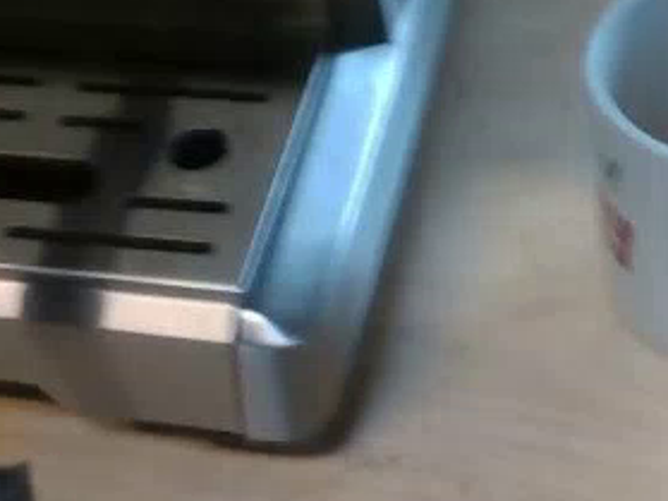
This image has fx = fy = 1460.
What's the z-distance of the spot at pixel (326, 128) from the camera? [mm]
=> Depth: 462 millimetres.
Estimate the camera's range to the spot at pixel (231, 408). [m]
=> Maybe 0.431 metres.
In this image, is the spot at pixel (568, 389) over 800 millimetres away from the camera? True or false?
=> False.
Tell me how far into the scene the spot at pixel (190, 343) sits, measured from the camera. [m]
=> Around 0.417 metres.
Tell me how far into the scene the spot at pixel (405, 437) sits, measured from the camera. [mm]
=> Somewhere near 448 millimetres.
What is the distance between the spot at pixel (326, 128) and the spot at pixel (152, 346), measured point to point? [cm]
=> 9.1 centimetres or so.
